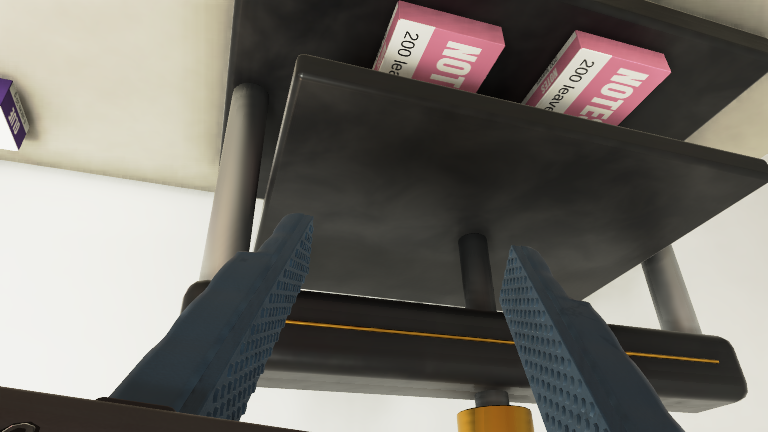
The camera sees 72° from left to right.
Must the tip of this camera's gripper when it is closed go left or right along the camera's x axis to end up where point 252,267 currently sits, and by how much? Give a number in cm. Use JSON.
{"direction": "left", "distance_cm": 4.6}

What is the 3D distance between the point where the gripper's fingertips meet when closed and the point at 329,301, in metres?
0.123

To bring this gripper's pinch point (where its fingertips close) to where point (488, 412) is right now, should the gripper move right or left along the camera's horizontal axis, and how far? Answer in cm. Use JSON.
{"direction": "right", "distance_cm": 5.4}

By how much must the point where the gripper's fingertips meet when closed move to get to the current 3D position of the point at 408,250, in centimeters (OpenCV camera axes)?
(1.0, 1.1, 21.9)

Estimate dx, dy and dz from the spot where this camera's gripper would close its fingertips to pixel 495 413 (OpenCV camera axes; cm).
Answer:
(5.8, 10.3, 11.5)

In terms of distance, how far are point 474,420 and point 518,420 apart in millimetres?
26

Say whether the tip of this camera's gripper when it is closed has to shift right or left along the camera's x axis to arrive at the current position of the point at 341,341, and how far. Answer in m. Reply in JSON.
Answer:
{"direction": "left", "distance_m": 0.034}

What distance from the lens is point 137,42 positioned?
1.349 ft

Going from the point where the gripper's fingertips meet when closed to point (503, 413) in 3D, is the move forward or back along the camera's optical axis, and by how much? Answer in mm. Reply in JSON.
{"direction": "forward", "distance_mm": 114}

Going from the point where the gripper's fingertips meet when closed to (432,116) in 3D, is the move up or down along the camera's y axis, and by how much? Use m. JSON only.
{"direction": "up", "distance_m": 0.072}

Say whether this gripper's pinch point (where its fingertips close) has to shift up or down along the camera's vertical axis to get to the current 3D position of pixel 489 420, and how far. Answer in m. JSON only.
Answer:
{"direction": "down", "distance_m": 0.107}

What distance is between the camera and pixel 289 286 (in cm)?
16.6

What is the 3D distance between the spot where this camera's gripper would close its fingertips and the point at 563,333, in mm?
79

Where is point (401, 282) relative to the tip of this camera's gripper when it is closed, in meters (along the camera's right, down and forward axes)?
(0.006, 0.043, 0.270)

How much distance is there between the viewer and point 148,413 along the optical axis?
0.074m

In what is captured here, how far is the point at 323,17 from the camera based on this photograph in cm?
35.9

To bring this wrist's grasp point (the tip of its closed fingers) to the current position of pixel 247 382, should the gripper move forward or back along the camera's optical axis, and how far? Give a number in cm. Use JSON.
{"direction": "back", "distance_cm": 8.3}

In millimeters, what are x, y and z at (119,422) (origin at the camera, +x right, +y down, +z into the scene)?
(-36, 28, 72)
